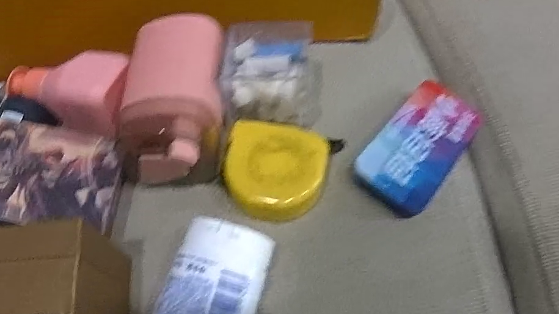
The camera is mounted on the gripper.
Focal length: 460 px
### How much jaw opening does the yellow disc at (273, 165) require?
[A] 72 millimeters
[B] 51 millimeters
B

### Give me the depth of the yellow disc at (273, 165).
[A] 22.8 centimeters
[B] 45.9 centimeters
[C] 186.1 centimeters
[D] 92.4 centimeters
A

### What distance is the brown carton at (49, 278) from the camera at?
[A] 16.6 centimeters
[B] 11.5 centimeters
A

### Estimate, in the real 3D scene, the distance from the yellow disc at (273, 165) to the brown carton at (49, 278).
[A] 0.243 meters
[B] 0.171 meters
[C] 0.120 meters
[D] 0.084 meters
C

